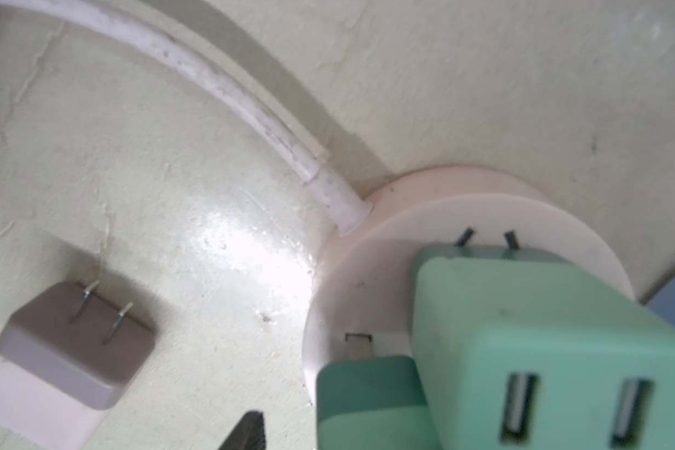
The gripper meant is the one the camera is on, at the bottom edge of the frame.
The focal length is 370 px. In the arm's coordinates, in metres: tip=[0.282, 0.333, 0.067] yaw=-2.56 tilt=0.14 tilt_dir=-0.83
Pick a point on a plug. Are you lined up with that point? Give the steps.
Plug: pixel (561, 379)
Where the gripper would land: (352, 323)
Error right in the picture ≈ 0.033 m
Error up in the picture ≈ 0.038 m (measured parallel to the ground, though from here the point appears below the landing spot)
Picture right, in the arm's axes = (cos(yaw), sin(yaw)) = (cos(-2.56), sin(-2.56)) = (-0.836, -0.549)
Picture up, in the arm's axes = (-sin(yaw), cos(yaw)) = (0.549, -0.836)
Move = error right * picture right + error up * picture up = 0.033 * (-0.836, -0.549) + 0.038 * (0.549, -0.836) = (-0.007, -0.050) m
New position = tip + move = (0.282, 0.333) + (-0.007, -0.050) = (0.275, 0.283) m
Distance to move = sqrt((-0.007)^2 + (-0.050)^2) = 0.050 m
Lined up (within 0.02 m)? 0.050 >= 0.02, so no
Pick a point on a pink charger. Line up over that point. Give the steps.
Pink charger: pixel (70, 354)
Where the gripper would land: (352, 323)
Error right in the picture ≈ -0.091 m
Error up in the picture ≈ 0.004 m
Picture right, in the arm's axes = (cos(yaw), sin(yaw)) = (cos(-2.56), sin(-2.56)) = (-0.836, -0.549)
Picture up, in the arm's axes = (-sin(yaw), cos(yaw)) = (0.549, -0.836)
Move = error right * picture right + error up * picture up = -0.091 * (-0.836, -0.549) + 0.004 * (0.549, -0.836) = (0.078, 0.047) m
New position = tip + move = (0.282, 0.333) + (0.078, 0.047) = (0.360, 0.380) m
Distance to move = sqrt(0.078^2 + 0.047^2) = 0.091 m
Lined up before moving (within 0.02 m)? 0.091 >= 0.02, so no
